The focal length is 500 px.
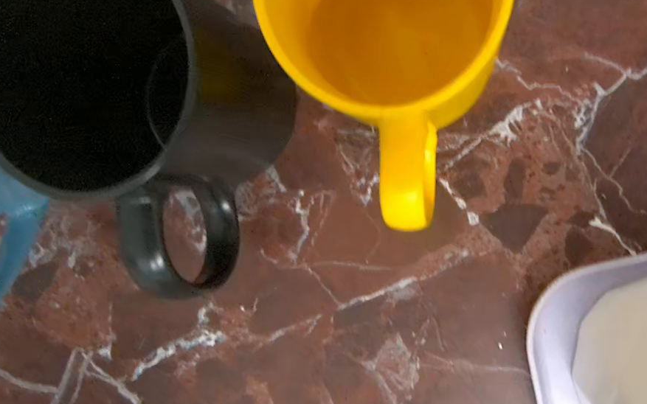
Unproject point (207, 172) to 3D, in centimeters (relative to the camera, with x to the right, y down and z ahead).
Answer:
(-4.2, -1.1, 21.1)

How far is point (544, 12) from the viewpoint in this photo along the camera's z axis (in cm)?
22.3

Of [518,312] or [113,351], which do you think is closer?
[518,312]

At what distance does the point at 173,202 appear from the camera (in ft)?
0.929

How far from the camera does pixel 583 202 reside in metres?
0.223

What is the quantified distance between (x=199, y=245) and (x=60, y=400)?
11.1 centimetres

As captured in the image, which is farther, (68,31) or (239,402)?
(239,402)

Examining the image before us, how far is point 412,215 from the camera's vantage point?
0.171 metres

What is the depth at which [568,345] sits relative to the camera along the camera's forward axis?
0.741ft

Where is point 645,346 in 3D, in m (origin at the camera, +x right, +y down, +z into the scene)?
(0.120, 0.051, 0.165)

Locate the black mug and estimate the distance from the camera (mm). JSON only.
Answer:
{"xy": [91, 63], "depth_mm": 237}

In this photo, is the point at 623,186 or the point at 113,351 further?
the point at 113,351

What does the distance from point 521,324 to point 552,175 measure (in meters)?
0.072

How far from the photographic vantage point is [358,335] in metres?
0.259

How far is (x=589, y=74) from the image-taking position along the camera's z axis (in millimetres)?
219

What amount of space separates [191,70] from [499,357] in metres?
0.185

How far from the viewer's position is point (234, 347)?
279 millimetres

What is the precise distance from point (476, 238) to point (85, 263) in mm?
206
